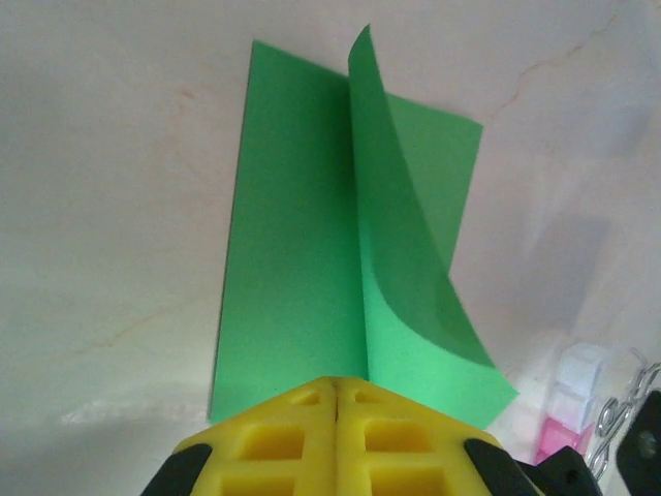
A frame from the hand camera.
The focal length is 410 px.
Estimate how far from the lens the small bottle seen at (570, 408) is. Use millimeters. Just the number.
289
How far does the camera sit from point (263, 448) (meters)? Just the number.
0.072
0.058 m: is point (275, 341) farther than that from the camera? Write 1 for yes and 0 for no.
1
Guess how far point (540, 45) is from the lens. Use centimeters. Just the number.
17.8
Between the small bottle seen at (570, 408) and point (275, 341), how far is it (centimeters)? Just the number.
26.9
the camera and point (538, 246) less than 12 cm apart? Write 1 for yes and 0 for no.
0
